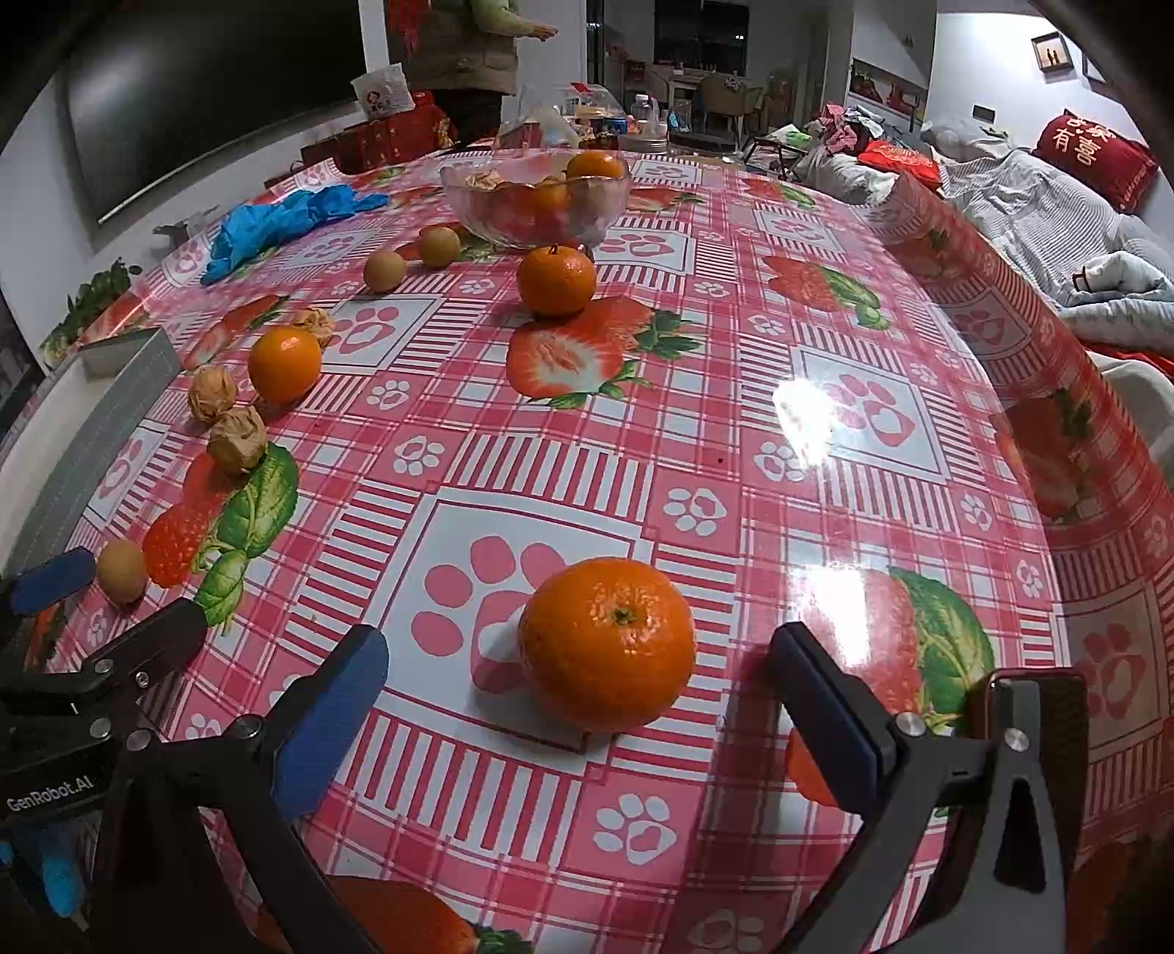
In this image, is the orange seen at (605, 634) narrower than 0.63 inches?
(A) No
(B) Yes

A

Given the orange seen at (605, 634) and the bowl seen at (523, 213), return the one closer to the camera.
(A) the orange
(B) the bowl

A

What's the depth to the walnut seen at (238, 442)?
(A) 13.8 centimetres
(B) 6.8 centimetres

A

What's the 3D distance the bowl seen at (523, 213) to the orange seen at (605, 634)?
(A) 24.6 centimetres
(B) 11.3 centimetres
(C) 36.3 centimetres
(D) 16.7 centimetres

A

